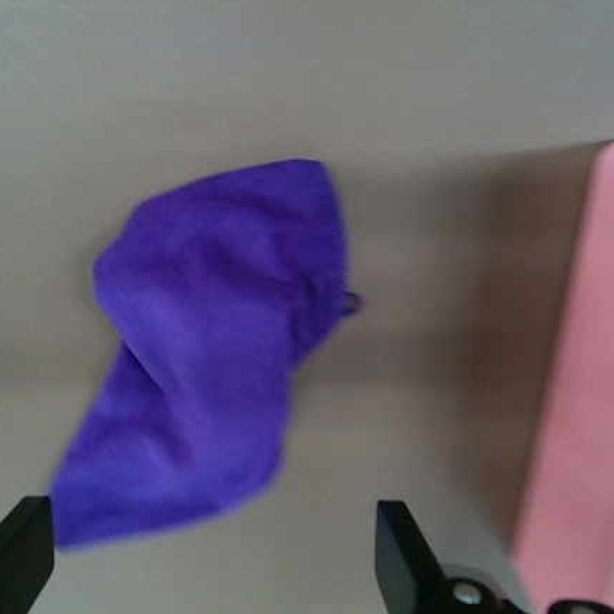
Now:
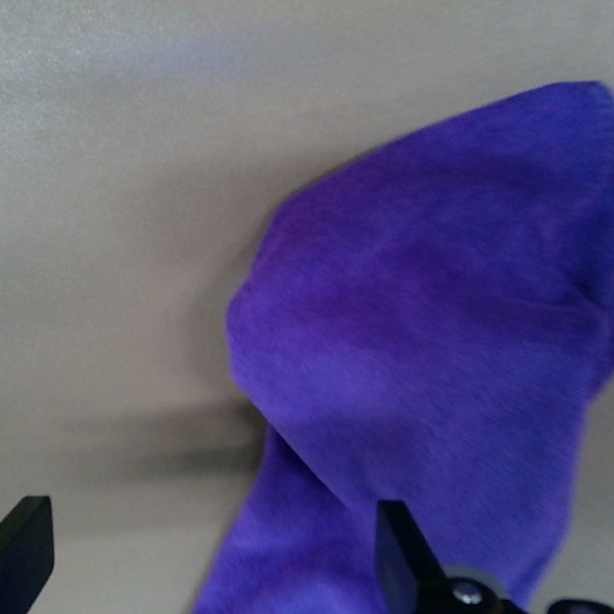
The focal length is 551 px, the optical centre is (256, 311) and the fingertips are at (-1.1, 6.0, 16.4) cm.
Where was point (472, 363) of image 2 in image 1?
[224, 308]
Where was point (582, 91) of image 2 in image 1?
[310, 166]
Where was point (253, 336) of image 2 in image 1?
[106, 277]
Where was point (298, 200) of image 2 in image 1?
[145, 203]
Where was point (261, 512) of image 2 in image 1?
[112, 391]
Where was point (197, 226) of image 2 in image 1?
[88, 208]
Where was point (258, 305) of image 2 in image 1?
[111, 260]
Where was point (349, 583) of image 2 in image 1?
[161, 440]
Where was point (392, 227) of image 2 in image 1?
[193, 227]
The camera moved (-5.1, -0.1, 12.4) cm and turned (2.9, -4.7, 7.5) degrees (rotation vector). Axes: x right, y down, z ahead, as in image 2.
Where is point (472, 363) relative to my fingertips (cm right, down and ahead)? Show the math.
Same point in image 1: (224, 308)
Lens distortion: small
With the camera's turn undone = (224, 308) rotated by (-2.9, 4.7, -7.5) degrees = (271, 337)
Parallax in x = 271 - 472 = -201 px
Pixels from centre = 271 - 256 = 15 px
Depth = (focal length × move right - pixels from centre × move ahead) / parallax = (551 × (-5.1) - 15 × 12.4) / (-201) = (-2810.1 - 186) / (-201) = -2996.1 / (-201) = 14.9 cm
Right of the camera = (x - centre x) × depth / focal length = (472 - 256) × 14.9 / 551 = 5.8 cm
Down from the camera = (y - centre y) × depth / focal length = (363 - 311) × 14.9 / 551 = 1.4 cm
From the fingertips = (right, down, depth) - fingertips = (5.8, 1.4, 14.9) - (-1.1, 6.0, 16.4) = (6.9, -4.6, -1.5) cm
Between the fingers? no
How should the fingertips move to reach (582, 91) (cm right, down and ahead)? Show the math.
Same point in image 1: (310, 166)
Lens distortion: small
With the camera's turn undone = (310, 166) rotated by (-2.9, 4.7, -7.5) degrees = (337, 185)
Parallax in x = 337 - 582 = -245 px
Pixels from centre = 337 - 256 = 81 px
Depth = (focal length × move right - pixels from centre × move ahead) / parallax = (551 × (-5.1) - 81 × 12.4) / (-245) = (-2810.1 - 1004.4) / (-245) = -3814.5 / (-245) = 15.6 cm
Right of the camera ≈ 9.4 cm
Down from the camera ≈ -6.3 cm
From the fingertips = (right, down, depth) - fingertips = (9.4, -6.3, 15.6) - (-1.1, 6.0, 16.4) = (10.5, -12.3, -0.8) cm
Between the fingers? no
